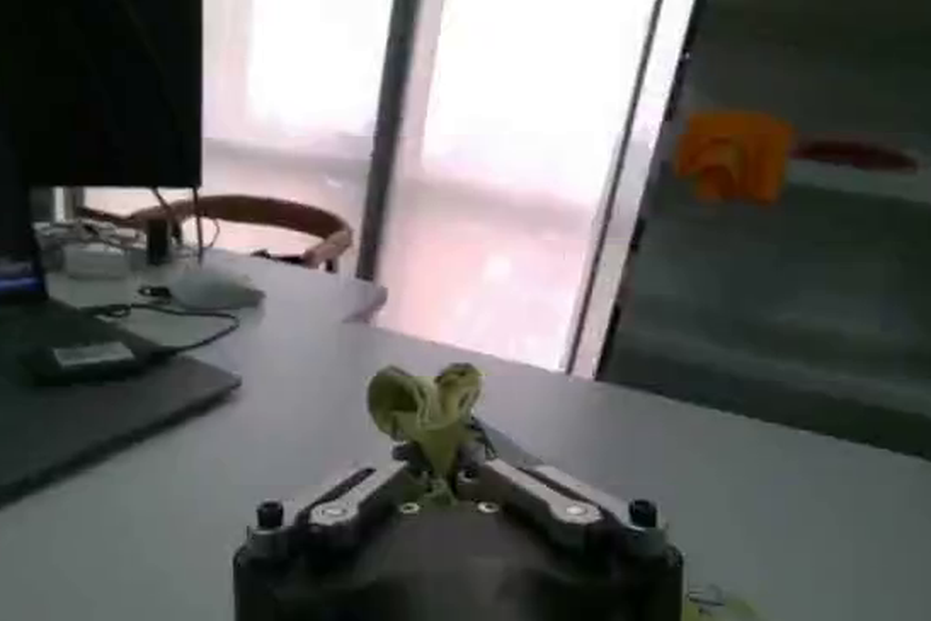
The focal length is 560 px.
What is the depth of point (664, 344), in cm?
108.0
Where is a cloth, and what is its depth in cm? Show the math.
Pixel: (734, 143)
Edge pixels: (733, 199), (736, 113)
Size in pixels = sqrt((736 - 733)^2 + (199 - 113)^2) = 86 px
True size: about 14.8 cm
Depth = focal length * true size / size in pixels = 560 * 14.8 / 86 = 96.4 cm
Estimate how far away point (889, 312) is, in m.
1.304
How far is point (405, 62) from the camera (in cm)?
168.7
